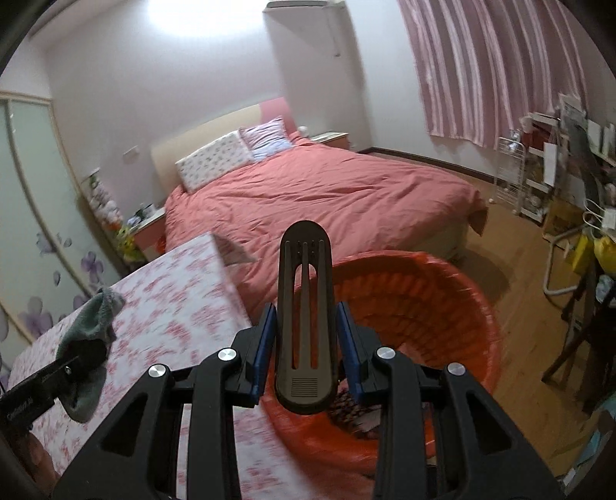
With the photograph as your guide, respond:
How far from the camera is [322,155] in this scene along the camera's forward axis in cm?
168.7

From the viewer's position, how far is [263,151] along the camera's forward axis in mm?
2051

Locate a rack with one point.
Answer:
[550, 164]

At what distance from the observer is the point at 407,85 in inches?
75.96

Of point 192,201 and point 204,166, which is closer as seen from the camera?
point 192,201

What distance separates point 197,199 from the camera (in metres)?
1.66

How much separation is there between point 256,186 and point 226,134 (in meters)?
0.88

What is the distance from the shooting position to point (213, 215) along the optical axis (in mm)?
1291

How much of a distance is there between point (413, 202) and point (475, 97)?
62.38 inches

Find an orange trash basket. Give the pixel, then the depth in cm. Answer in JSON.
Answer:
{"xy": [462, 308], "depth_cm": 24.2}

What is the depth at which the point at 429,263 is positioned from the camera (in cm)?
28.0

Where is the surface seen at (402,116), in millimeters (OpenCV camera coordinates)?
(1073, -1546, 2259)

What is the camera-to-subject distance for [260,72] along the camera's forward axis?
190.9cm

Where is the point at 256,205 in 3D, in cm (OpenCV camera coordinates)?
(-27.7, -24.8, 124.9)

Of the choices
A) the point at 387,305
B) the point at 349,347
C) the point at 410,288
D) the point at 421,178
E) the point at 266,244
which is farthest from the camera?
the point at 421,178

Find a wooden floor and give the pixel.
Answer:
(520,277)

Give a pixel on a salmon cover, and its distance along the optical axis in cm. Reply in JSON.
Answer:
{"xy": [327, 192], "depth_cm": 114.1}

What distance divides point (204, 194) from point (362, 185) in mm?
1246

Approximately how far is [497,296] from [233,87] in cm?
269.4

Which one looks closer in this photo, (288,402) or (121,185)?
(288,402)

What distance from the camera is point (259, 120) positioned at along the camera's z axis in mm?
2084
